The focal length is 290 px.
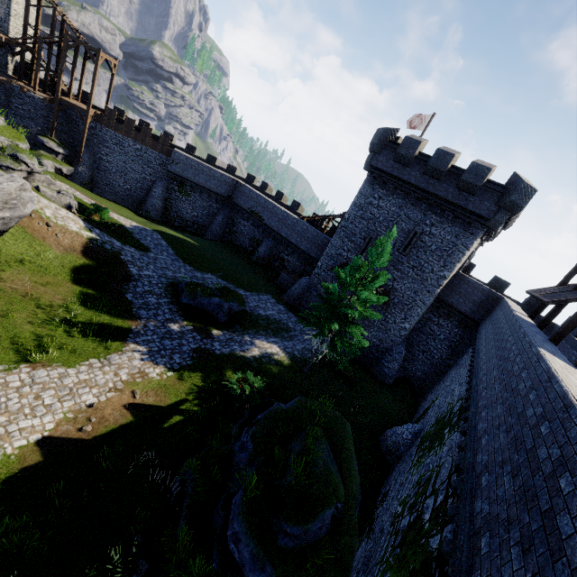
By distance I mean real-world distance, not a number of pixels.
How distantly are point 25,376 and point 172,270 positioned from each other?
1255cm

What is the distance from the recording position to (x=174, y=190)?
3662 centimetres

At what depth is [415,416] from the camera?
874 inches

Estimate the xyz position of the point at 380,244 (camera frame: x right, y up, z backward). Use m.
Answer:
(5.13, 2.43, -16.02)

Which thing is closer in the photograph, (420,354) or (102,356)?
(102,356)

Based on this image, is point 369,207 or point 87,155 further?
point 87,155

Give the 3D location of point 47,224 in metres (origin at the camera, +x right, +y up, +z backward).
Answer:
(-13.73, 3.62, -16.42)

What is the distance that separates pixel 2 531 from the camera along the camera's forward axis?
768 cm

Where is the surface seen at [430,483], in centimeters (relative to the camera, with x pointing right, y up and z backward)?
(463, -637, -941)

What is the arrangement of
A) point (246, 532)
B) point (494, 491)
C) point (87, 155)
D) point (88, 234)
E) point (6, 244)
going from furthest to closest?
point (87, 155)
point (88, 234)
point (6, 244)
point (246, 532)
point (494, 491)

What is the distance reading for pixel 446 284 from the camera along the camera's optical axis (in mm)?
23516

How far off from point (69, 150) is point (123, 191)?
659cm

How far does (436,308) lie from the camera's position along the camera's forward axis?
24.4 metres

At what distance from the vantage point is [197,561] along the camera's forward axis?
7.82 metres

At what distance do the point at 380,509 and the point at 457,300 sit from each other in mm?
16788

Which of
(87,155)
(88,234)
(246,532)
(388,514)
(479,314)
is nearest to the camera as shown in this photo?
(246,532)

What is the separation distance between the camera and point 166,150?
34.5 meters

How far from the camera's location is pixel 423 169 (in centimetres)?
2134

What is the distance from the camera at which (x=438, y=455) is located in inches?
421

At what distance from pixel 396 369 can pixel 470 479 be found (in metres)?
19.0

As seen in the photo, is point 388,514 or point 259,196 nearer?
point 388,514

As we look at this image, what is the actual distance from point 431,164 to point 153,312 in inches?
839

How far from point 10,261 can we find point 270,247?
23.1m
